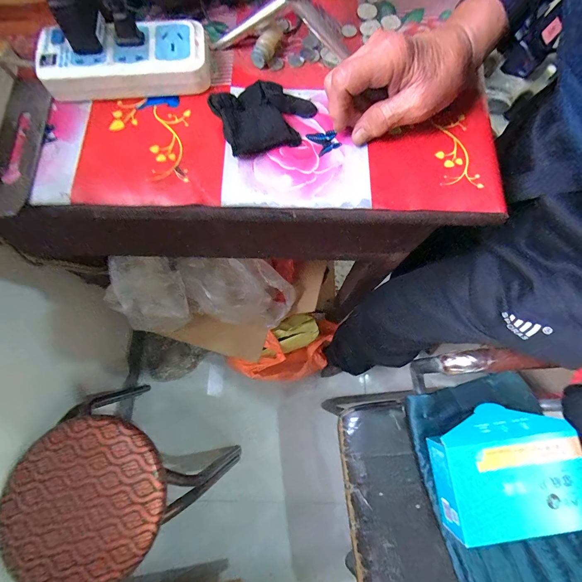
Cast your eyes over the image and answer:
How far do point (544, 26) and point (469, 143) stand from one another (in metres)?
0.12

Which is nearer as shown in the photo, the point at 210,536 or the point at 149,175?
the point at 149,175

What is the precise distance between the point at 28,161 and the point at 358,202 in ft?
1.09

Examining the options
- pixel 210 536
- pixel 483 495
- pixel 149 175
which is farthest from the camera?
pixel 210 536

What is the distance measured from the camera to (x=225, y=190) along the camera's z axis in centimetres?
30.5

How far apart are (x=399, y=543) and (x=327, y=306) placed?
0.55 meters

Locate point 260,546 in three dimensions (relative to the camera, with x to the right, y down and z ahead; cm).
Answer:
(-9.6, 79.1, 96.3)

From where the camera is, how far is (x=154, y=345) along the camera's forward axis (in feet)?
3.24

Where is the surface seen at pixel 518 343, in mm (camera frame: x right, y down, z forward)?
(285, 66, 389)

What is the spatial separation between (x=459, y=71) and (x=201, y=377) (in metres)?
1.08

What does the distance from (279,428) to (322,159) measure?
3.229ft

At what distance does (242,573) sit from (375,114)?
47.88 inches

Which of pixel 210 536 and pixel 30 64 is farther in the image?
pixel 210 536

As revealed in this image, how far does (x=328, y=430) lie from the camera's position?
1.10 metres

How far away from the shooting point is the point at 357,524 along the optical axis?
2.019ft

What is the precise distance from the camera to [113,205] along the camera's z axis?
0.30 metres

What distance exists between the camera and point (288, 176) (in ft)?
1.03

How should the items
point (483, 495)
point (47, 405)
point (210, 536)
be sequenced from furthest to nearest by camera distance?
1. point (210, 536)
2. point (47, 405)
3. point (483, 495)

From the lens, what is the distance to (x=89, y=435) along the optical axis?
23.57 inches

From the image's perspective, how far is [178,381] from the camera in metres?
1.09

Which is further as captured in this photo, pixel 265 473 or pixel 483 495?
pixel 265 473

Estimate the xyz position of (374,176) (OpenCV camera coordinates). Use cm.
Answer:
(8.5, -11.7, 31.7)

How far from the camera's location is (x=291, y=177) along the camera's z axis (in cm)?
31.5
